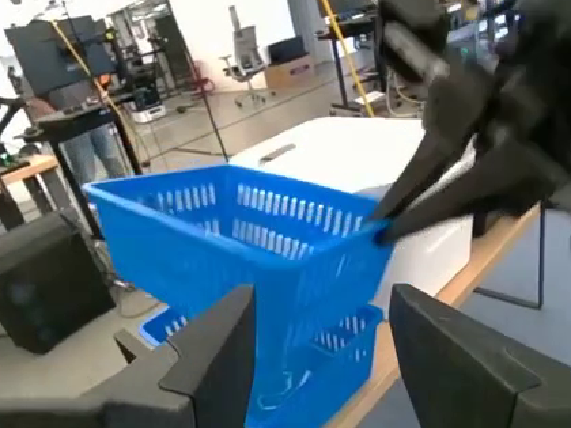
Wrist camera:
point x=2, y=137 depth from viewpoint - 8.3 ft
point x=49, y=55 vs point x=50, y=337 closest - Point x=50, y=337
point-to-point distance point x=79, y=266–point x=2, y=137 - 3.2 ft
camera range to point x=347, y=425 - 0.9 ft
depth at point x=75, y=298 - 7.4 ft
